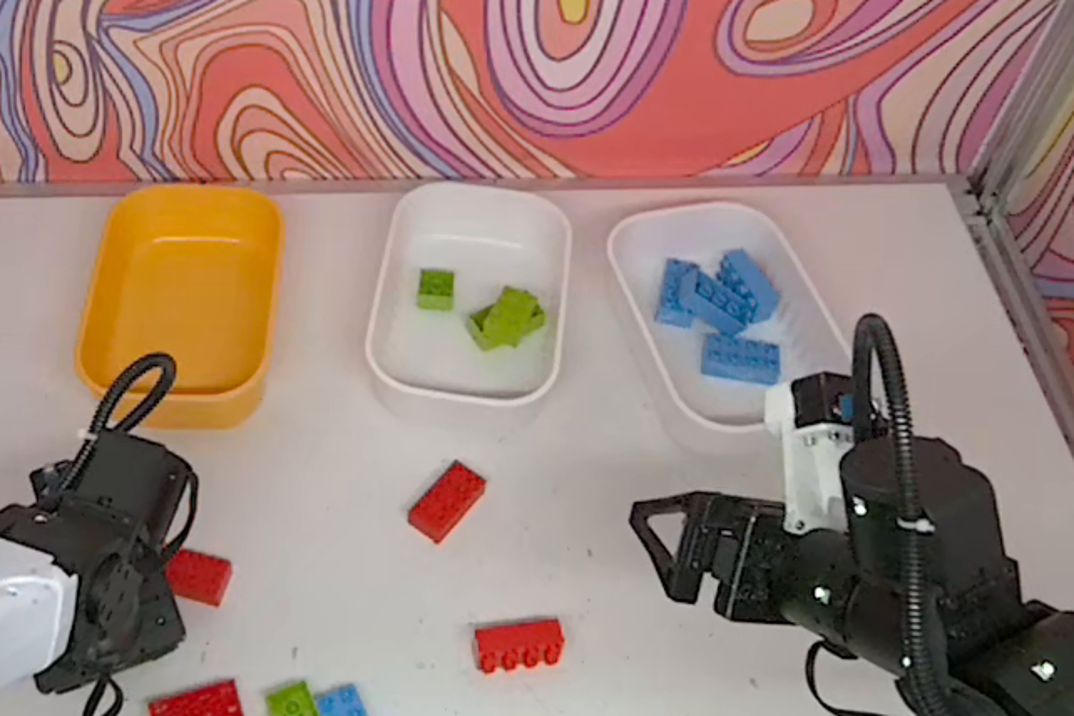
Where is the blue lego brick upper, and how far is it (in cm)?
(685, 293), 111.4 cm
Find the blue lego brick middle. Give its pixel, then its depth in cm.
(735, 360), 108.5 cm
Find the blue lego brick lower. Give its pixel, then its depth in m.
(731, 303), 1.116 m
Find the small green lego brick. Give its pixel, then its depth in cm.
(517, 315), 108.9 cm
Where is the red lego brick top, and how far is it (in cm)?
(439, 514), 99.0 cm
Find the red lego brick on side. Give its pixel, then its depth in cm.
(497, 646), 90.0 cm
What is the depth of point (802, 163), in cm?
128.2
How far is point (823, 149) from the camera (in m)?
1.28
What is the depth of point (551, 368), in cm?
102.4
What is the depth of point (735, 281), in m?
1.14
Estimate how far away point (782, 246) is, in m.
1.12
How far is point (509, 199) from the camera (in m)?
1.16
